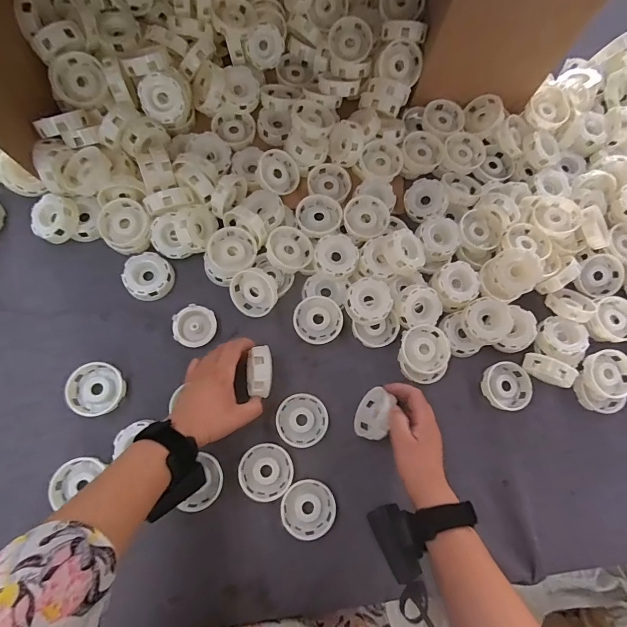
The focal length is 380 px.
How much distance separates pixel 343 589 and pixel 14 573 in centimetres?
35.0

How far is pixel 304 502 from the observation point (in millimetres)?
480

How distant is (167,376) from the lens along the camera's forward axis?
20.62 inches

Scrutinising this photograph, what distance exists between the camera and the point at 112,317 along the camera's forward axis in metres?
0.538

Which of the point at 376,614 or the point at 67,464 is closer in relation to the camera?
the point at 67,464

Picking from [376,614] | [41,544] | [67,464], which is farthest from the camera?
[376,614]

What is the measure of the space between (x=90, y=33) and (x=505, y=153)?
63.6 cm

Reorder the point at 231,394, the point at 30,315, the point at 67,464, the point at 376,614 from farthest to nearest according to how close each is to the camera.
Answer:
1. the point at 376,614
2. the point at 30,315
3. the point at 67,464
4. the point at 231,394

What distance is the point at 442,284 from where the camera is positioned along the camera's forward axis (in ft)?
1.772

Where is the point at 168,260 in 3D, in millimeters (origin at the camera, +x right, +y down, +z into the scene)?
(-207, -75, 549)

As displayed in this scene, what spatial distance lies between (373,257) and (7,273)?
52.4 cm

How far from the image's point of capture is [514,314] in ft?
1.748

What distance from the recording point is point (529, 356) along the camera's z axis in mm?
535

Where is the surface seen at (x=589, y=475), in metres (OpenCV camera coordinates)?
(0.402, 0.236, 0.561)

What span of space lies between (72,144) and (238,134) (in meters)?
0.232

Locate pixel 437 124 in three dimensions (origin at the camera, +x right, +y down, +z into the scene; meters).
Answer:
(0.206, -0.313, 0.638)

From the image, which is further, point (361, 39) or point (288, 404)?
point (361, 39)

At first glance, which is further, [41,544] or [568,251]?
[568,251]

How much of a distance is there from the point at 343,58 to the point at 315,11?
3.49 inches

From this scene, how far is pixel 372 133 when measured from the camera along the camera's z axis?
1.926 ft

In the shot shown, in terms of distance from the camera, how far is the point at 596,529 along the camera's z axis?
0.549m

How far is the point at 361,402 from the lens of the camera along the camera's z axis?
527 millimetres

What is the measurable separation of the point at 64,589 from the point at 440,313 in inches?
19.24
